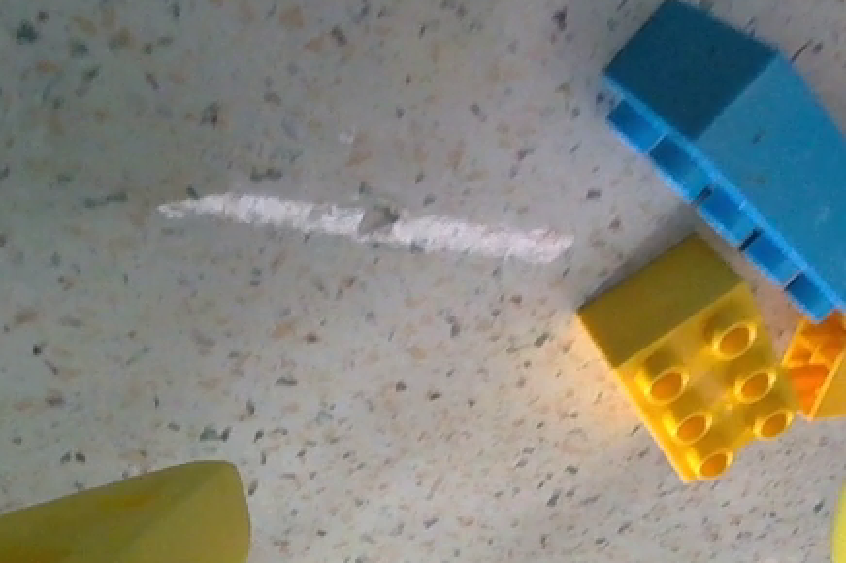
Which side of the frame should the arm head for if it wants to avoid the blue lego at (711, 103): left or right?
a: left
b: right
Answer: a
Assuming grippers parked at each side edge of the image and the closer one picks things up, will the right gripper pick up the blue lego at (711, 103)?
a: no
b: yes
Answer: b
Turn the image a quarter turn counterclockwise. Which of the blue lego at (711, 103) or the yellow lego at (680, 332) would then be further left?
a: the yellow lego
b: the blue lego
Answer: b
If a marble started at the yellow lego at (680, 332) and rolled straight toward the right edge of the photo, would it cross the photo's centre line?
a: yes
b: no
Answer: b
